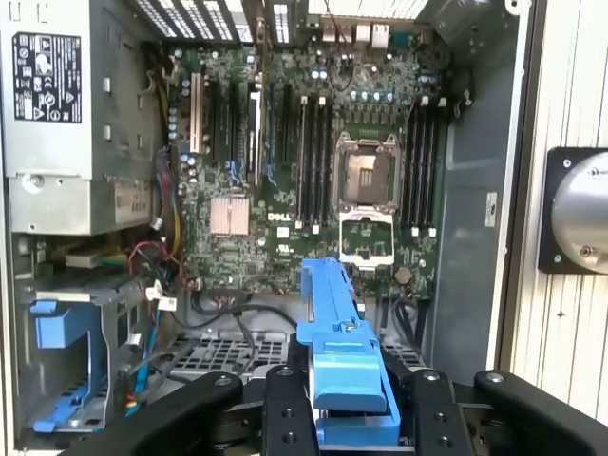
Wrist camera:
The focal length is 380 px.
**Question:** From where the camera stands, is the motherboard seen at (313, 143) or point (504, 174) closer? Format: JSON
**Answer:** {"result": "point (504, 174)"}

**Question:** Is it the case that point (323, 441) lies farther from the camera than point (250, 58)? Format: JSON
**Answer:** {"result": false}

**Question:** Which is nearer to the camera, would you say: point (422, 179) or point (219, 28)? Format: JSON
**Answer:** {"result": "point (219, 28)"}

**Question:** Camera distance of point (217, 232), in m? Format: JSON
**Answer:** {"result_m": 0.449}

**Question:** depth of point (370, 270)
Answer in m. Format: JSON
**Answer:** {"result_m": 0.462}

